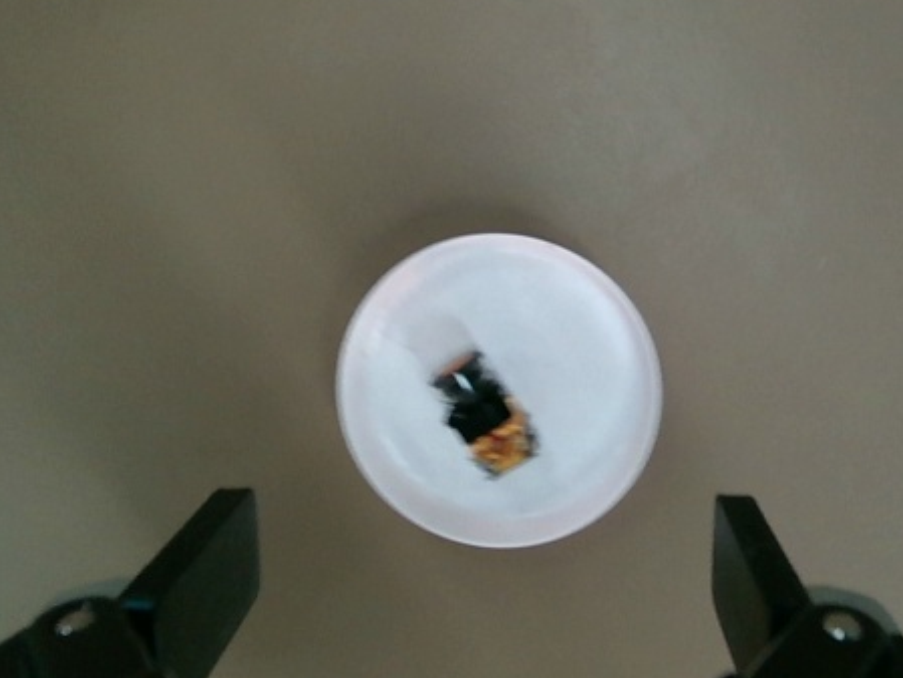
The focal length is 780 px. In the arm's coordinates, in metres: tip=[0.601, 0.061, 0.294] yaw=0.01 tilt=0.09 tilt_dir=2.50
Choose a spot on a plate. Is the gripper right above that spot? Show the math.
Plate: at (568, 347)
Spot straight below the gripper: (554, 302)
Gap right in the image: about 0.008 m
Gap up in the image: about -0.026 m
Image right, in the arm's axes = (cos(yaw), sin(yaw)) = (cos(0.01), sin(0.01)) = (1.000, 0.010)
Image up, in the arm's axes = (-sin(yaw), cos(yaw)) = (-0.010, 1.000)
Move = gap right * image right + gap up * image up = 0.008 * (1.000, 0.010) + (-0.026) * (-0.010, 1.000) = (0.008, -0.026) m
New position = tip + move = (0.601, 0.061) + (0.008, -0.026) = (0.609, 0.035) m
Length of the move = sqrt(0.008^2 + (-0.026)^2) = 0.027 m
Lined up (within 0.02 m)? 0.027 >= 0.02, so no
